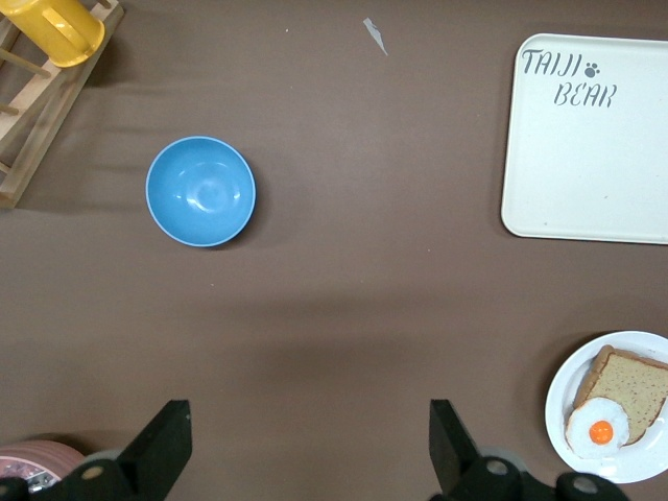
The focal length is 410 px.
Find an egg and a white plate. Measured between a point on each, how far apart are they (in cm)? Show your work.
Egg: at (597, 428), depth: about 54.9 cm
White plate: at (588, 174), depth: about 54.9 cm
Gap in the image plane: about 34.8 cm
Depth gap = 54.9 - 54.9 = 0.0 cm
Straight-line distance = sqrt(gap in the image plane^2 + depth gap^2) = sqrt(34.8^2 + 0.0^2) = 34.8 cm
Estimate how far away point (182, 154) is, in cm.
50.7
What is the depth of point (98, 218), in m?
0.547
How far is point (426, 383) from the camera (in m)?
0.573
